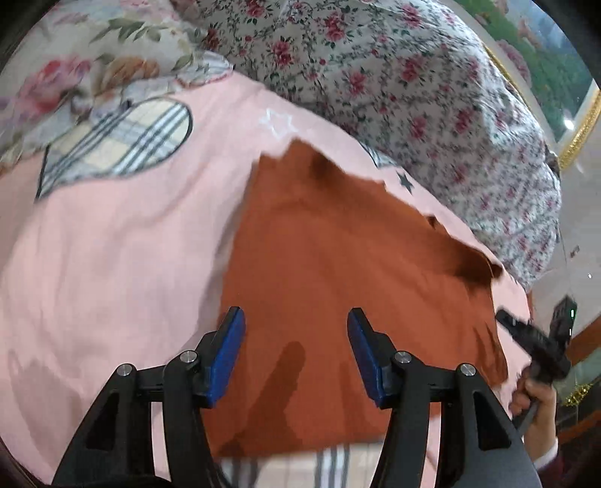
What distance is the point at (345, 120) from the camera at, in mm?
About 371 mm.
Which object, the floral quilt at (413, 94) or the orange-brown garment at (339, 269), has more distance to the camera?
The floral quilt.
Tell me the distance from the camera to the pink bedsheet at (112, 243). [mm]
About 129 mm.
